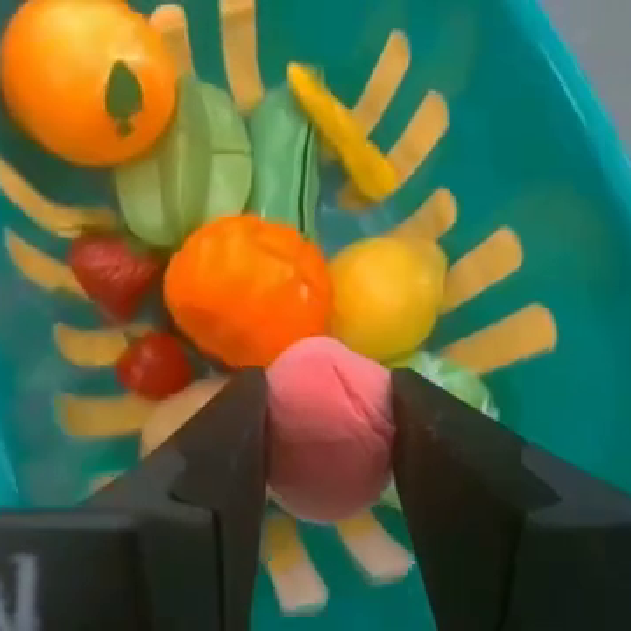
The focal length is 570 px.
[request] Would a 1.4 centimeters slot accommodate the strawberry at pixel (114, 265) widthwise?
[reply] no
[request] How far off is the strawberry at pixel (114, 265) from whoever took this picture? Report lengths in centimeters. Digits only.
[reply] 20.2
